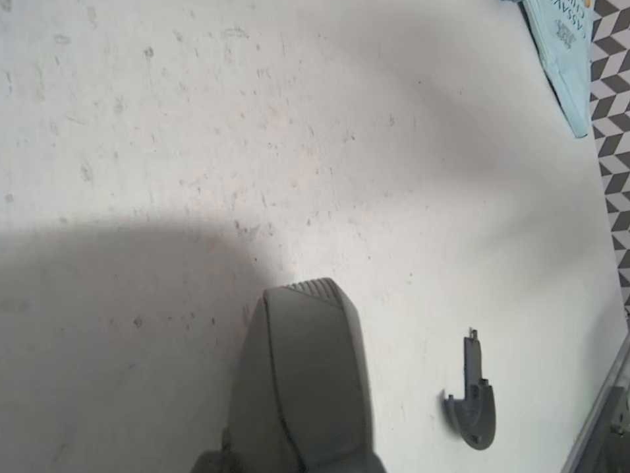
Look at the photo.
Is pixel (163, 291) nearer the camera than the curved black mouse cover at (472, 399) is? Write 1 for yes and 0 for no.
1
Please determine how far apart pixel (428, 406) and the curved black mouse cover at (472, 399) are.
35 millimetres
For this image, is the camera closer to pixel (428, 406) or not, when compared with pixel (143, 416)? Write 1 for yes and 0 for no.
0
